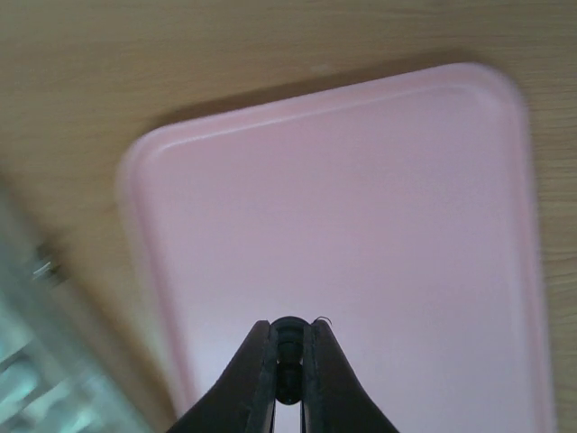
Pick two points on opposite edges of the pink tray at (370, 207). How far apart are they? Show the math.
Physical size: about 23.1 cm
Opposite edges: (151, 281), (537, 245)
Apparent size = sqrt((537 - 151)^2 + (281 - 245)^2) = 388 px
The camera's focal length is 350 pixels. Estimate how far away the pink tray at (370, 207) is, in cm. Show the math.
Distance = focal length * physical size / apparent size = 350 * 23.1 / 388 = 20.8 cm
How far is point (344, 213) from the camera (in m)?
0.206
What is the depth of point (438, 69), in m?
0.186
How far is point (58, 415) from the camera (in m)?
0.211
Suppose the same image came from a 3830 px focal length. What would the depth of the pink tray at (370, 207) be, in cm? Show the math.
Distance = focal length * physical size / apparent size = 3830 * 23.1 / 388 = 228.0 cm
